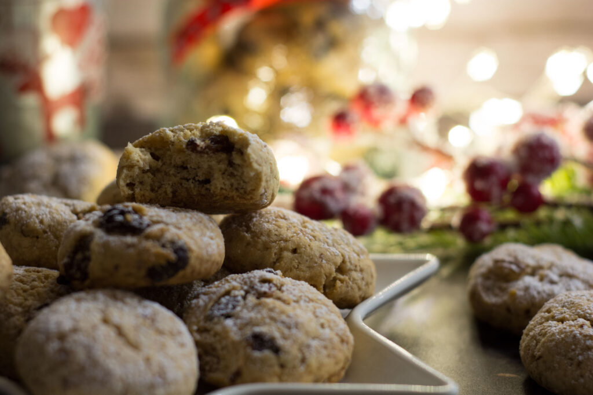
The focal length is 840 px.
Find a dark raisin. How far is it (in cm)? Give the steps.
Position in the image: (123, 221)
Endpoints: (101, 219), (151, 224)
Span in the image = √((151 − 101)² + (224 − 219)²) = 50 px
True span ≈ 1.5 cm
Depth = focal length × true span / span in the image = 840 × 1.5 / 50 = 25.2 cm
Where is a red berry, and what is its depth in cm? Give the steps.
Position in the image: (321, 197)
Endpoints: (295, 202), (347, 193)
Span in the image = √((347 − 295)² + (202 − 193)²) = 53 px
True span ≈ 2.4 cm
Depth = focal length × true span / span in the image = 840 × 2.4 / 53 = 38.0 cm
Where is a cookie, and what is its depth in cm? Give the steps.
Position in the image: (267, 331)
Endpoints: (183, 318), (352, 344)
Span in the image = √((352 − 183)² + (344 − 318)²) = 171 px
True span ≈ 5.0 cm
Depth = focal length × true span / span in the image = 840 × 5.0 / 171 = 24.6 cm
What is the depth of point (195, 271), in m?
0.244
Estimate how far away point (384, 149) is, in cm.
50.0
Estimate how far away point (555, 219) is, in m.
0.400
